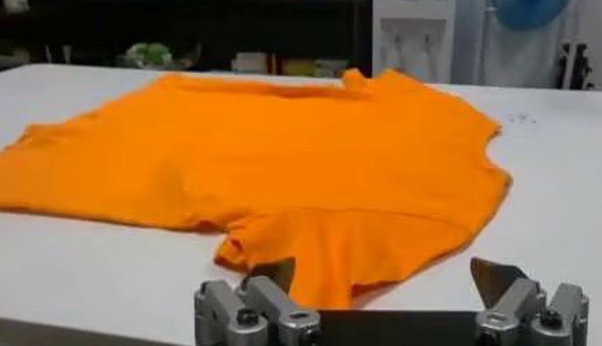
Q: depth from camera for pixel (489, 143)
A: 515 millimeters
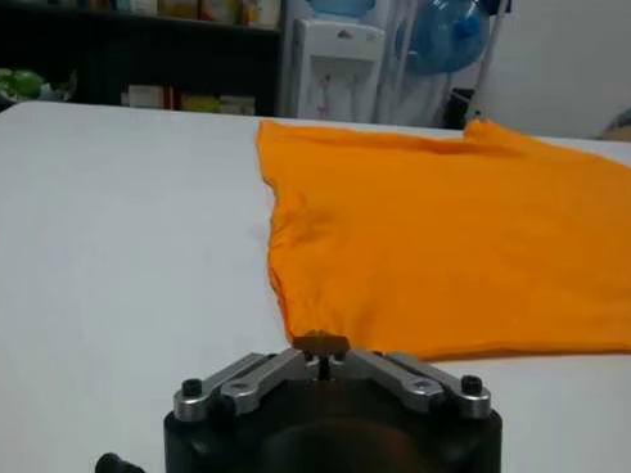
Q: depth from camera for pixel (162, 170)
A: 430 millimeters
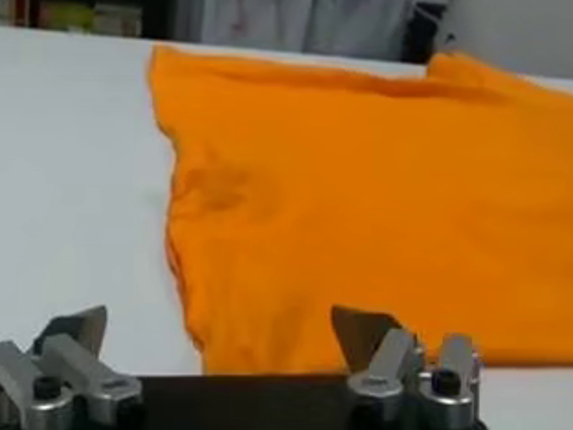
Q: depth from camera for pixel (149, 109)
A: 485 millimeters
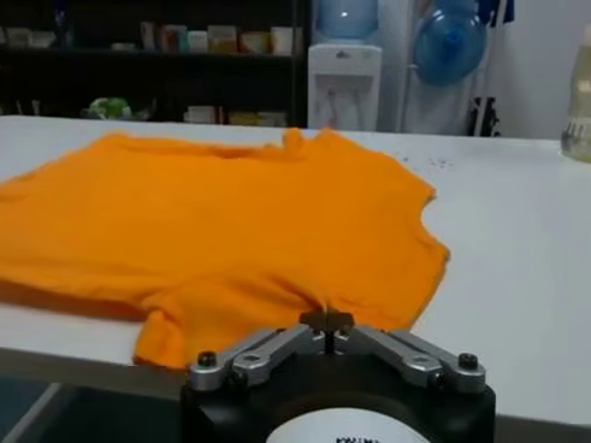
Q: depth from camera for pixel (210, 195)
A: 486 millimeters
